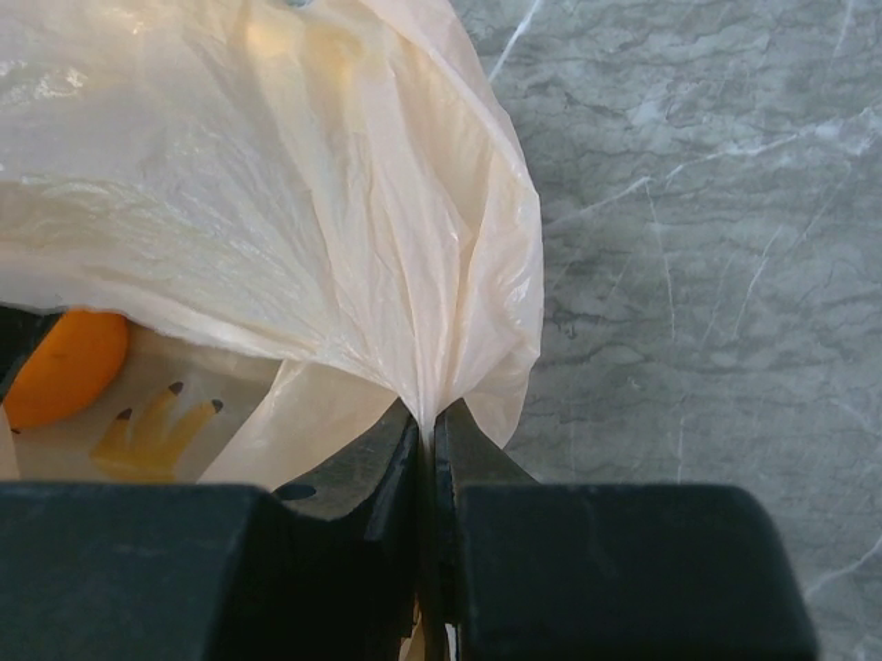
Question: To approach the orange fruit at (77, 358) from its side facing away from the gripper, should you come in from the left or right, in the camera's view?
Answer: Left

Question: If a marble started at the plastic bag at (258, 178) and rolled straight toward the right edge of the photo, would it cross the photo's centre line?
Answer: Yes

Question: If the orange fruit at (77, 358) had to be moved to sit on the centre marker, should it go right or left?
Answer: Right

